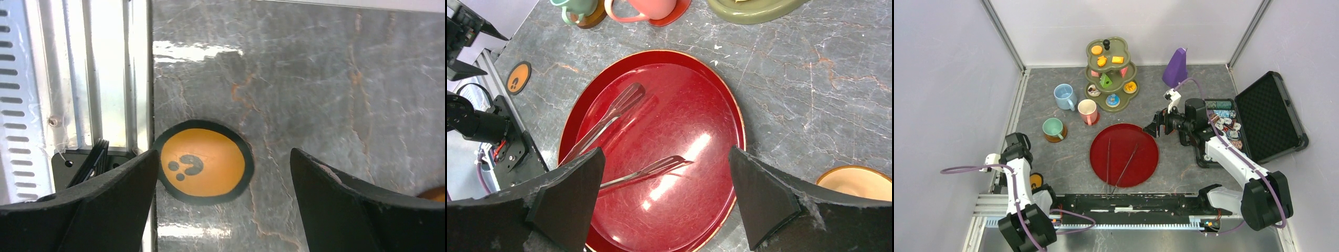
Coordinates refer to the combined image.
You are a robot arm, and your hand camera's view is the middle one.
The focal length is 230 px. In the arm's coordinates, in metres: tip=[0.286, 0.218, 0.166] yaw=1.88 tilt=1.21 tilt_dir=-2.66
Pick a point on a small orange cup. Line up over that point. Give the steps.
Small orange cup: at (858, 181)
Going straight down, the gripper lands at: (717, 170)
Error right in the picture ≈ 0.128 m
Error up in the picture ≈ -0.017 m
Picture right, in the arm's axes = (cos(yaw), sin(yaw)) = (cos(1.88), sin(1.88)) = (-0.304, 0.953)
Picture up, in the arm's axes = (-sin(yaw), cos(yaw)) = (-0.953, -0.304)
Move = error right × picture right + error up × picture up = 0.128 × (-0.304, 0.953) + (-0.017) × (-0.953, -0.304) = (-0.023, 0.127) m
Goal = tip + move = (0.286, 0.218) + (-0.023, 0.127) = (0.263, 0.345) m
Length of the move = √((-0.023)² + 0.127²) = 0.129 m
Lined up before the move (within 0.02 m)? 0.129 ≥ 0.02, so no
